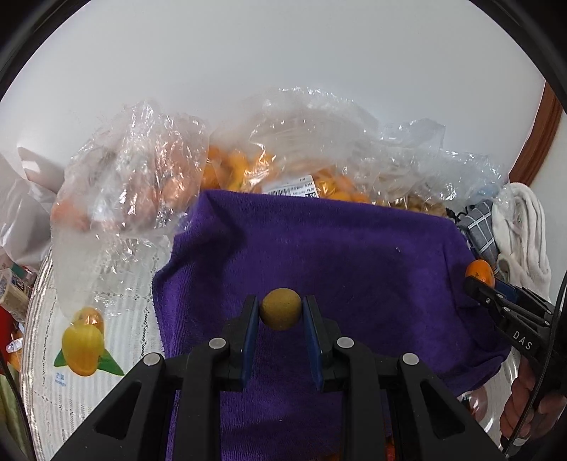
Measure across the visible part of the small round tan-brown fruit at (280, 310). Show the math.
Actual size ≈ 2.4 cm
Edge pixels: (280, 288), (280, 330)
Size in the image = 330 − 288 = 42 px
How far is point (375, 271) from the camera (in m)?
0.21
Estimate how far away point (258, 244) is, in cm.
20.6
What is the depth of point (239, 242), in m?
0.20
